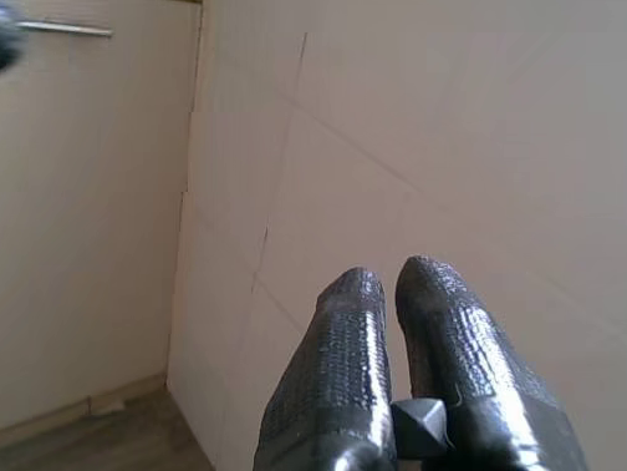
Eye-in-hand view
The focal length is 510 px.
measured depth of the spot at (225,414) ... 85 centimetres.
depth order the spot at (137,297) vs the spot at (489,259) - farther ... The spot at (137,297).
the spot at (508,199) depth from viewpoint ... 36 centimetres.
